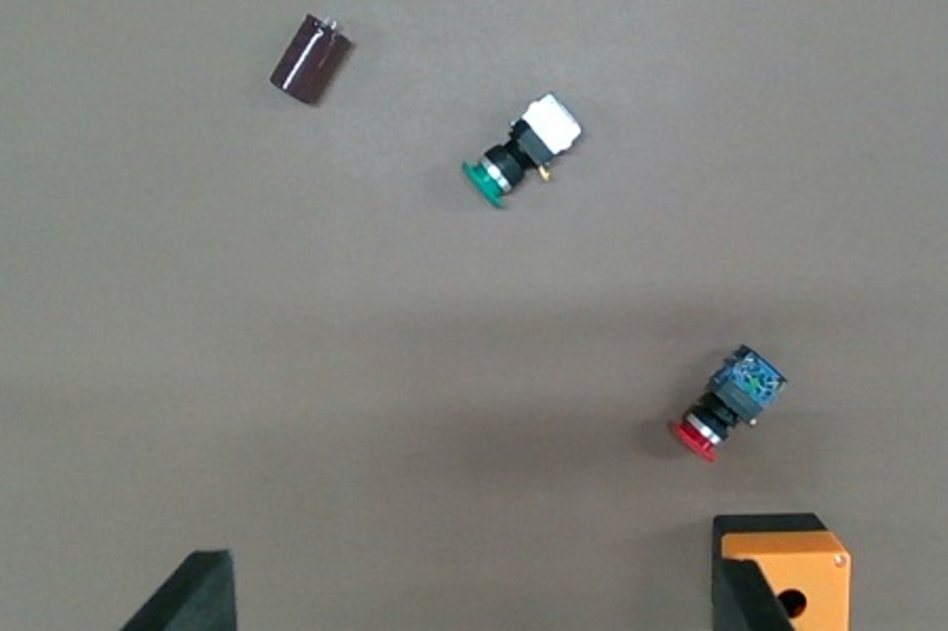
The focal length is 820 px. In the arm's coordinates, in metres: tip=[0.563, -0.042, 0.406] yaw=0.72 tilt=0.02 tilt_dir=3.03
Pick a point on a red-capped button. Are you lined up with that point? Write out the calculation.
Red-capped button: at (725, 402)
Going straight down, the gripper lands at: (522, 304)
Gap right in the picture ≈ 0.135 m
Gap up in the picture ≈ -0.064 m
Picture right, in the arm's axes = (cos(yaw), sin(yaw)) = (cos(0.72), sin(0.72)) = (0.752, 0.659)
Picture up, in the arm's axes = (-sin(yaw), cos(yaw)) = (-0.659, 0.752)
Move = gap right × picture right + gap up × picture up = 0.135 × (0.752, 0.659) + (-0.064) × (-0.659, 0.752) = (0.144, 0.041) m
New position = tip + move = (0.563, -0.042) + (0.144, 0.041) = (0.707, -0.001) m
Distance to move = √(0.144² + 0.041²) = 0.150 m
Lined up (within 0.02 m)? 0.150 ≥ 0.02, so no
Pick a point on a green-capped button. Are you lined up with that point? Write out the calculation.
Green-capped button: at (518, 155)
Going straight down, the gripper lands at: (522, 304)
Gap right in the picture ≈ -0.001 m
Gap up in the picture ≈ 0.102 m
Picture right, in the arm's axes = (cos(yaw), sin(yaw)) = (cos(0.72), sin(0.72)) = (0.752, 0.659)
Picture up, in the arm's axes = (-sin(yaw), cos(yaw)) = (-0.659, 0.752)
Move = gap right × picture right + gap up × picture up = -0.001 × (0.752, 0.659) + 0.102 × (-0.659, 0.752) = (-0.068, 0.076) m
New position = tip + move = (0.563, -0.042) + (-0.068, 0.076) = (0.495, 0.034) m
Distance to move = √((-0.068)² + 0.076²) = 0.102 m
Lined up (within 0.02 m)? 0.102 ≥ 0.02, so no
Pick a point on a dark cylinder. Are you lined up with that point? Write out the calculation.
Dark cylinder: at (305, 55)
Going straight down, the gripper lands at: (522, 304)
Gap right in the picture ≈ -0.138 m
Gap up in the picture ≈ 0.166 m
Picture right, in the arm's axes = (cos(yaw), sin(yaw)) = (cos(0.72), sin(0.72)) = (0.752, 0.659)
Picture up, in the arm's axes = (-sin(yaw), cos(yaw)) = (-0.659, 0.752)
Move = gap right × picture right + gap up × picture up = -0.138 × (0.752, 0.659) + 0.166 × (-0.659, 0.752) = (-0.213, 0.034) m
New position = tip + move = (0.563, -0.042) + (-0.213, 0.034) = (0.350, -0.008) m
Distance to move = √((-0.213)² + 0.034²) = 0.216 m
Lined up (within 0.02 m)? 0.216 ≥ 0.02, so no
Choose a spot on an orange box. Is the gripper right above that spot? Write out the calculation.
Orange box: at (792, 581)
Going straight down, the gripper lands at: (522, 304)
Gap right in the picture ≈ 0.175 m
Gap up in the picture ≈ -0.176 m
Picture right, in the arm's axes = (cos(yaw), sin(yaw)) = (cos(0.72), sin(0.72)) = (0.752, 0.659)
Picture up, in the arm's axes = (-sin(yaw), cos(yaw)) = (-0.659, 0.752)
Move = gap right × picture right + gap up × picture up = 0.175 × (0.752, 0.659) + (-0.176) × (-0.659, 0.752) = (0.248, -0.017) m
New position = tip + move = (0.563, -0.042) + (0.248, -0.017) = (0.811, -0.059) m
Distance to move = √(0.248² + (-0.017)²) = 0.249 m
Lined up (within 0.02 m)? 0.249 ≥ 0.02, so no
